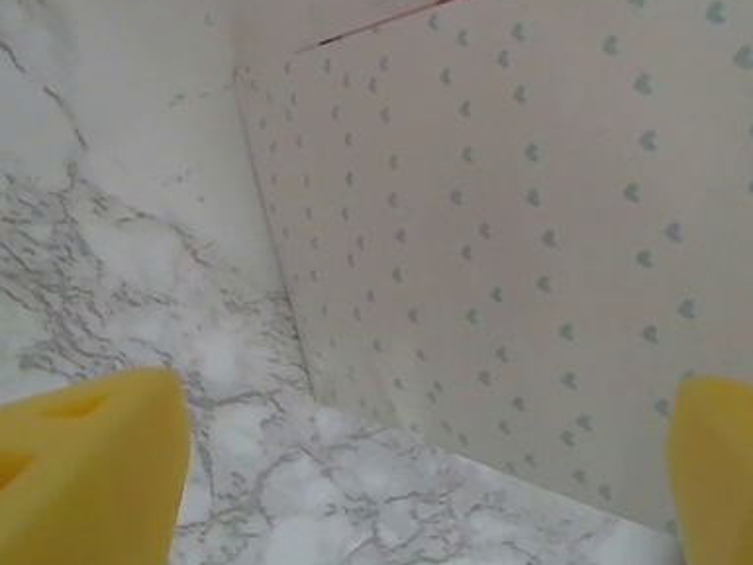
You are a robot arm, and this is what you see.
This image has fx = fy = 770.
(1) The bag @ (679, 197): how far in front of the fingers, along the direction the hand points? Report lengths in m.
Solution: 0.042 m
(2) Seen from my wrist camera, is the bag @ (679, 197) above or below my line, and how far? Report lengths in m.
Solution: 0.007 m up
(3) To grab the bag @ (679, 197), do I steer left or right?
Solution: Right
